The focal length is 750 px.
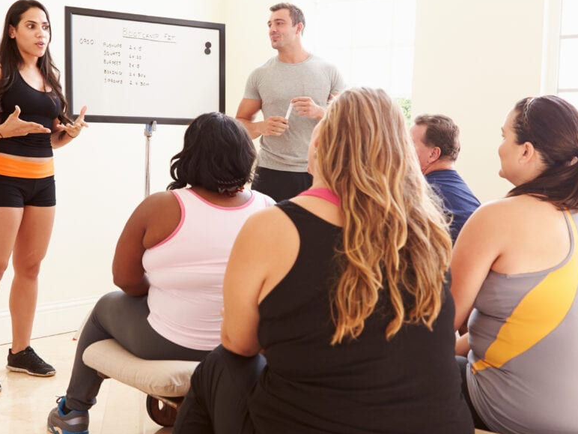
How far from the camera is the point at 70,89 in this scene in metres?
3.60

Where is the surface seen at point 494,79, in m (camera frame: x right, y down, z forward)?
(1.21, -0.81, 4.37)

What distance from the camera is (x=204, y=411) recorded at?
5.80ft

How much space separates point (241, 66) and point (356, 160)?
13.1 ft

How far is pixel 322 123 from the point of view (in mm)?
1493

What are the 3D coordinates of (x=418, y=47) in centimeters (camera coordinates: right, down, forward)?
(80, -105, 461)

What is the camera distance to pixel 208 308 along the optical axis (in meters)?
2.21

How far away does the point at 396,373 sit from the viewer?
4.53ft

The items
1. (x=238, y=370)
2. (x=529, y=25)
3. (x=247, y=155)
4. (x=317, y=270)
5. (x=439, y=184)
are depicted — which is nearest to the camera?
(x=317, y=270)

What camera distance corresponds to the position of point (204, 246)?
2.13 meters

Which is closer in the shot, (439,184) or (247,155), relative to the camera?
(247,155)

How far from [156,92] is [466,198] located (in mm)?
1870

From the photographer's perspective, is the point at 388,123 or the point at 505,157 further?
the point at 505,157

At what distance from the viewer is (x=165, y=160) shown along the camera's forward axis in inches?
197

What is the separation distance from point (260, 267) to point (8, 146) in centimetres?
214

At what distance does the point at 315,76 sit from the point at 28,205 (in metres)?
1.54

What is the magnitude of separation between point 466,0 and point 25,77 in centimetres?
258

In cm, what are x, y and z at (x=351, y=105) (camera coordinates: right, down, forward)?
(12, -22, 146)

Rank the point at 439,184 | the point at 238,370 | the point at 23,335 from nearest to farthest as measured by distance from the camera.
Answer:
the point at 238,370 → the point at 439,184 → the point at 23,335

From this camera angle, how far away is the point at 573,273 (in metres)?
1.64

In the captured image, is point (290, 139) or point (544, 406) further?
point (290, 139)

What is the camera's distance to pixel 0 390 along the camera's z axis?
10.6 feet

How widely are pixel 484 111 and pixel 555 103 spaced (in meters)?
2.69
